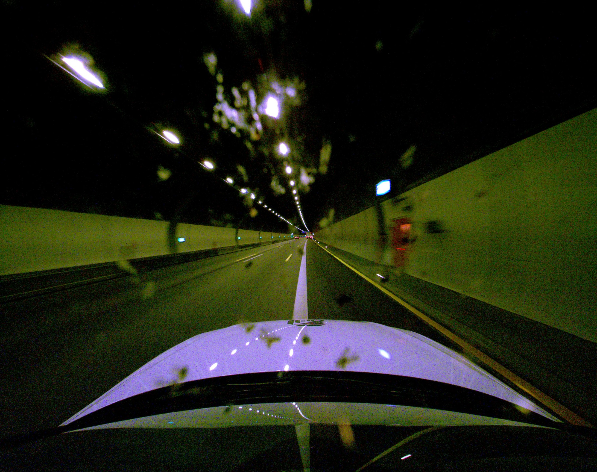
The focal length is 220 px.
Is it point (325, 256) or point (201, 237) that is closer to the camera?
point (325, 256)

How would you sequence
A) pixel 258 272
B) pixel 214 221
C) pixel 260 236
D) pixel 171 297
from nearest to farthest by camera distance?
pixel 171 297, pixel 258 272, pixel 214 221, pixel 260 236

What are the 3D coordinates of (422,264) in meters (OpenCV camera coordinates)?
(3.83, 0.92, 7.12)

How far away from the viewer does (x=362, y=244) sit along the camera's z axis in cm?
1505

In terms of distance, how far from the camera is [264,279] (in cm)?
797

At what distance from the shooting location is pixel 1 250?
31.1 ft

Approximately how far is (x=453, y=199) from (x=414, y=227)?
2278 millimetres

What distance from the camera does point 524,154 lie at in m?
3.82

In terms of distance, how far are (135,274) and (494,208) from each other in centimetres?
1247

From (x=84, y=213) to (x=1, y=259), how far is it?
411cm

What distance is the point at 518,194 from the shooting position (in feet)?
13.3

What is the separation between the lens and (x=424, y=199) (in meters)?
7.14

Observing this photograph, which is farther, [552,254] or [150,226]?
[150,226]

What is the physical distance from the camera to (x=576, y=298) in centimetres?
309

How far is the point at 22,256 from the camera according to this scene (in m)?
10.1

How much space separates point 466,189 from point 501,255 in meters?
1.71

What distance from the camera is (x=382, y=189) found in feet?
29.8

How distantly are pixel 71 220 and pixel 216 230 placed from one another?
19.7 m

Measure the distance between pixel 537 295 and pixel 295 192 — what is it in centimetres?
2825

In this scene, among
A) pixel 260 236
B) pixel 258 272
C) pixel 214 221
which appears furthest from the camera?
pixel 260 236

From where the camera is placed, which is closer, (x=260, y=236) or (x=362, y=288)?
(x=362, y=288)

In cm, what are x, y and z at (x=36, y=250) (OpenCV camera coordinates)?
(-1275, 73, 1068)

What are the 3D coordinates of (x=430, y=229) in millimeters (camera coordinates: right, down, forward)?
(3975, -163, 6938)
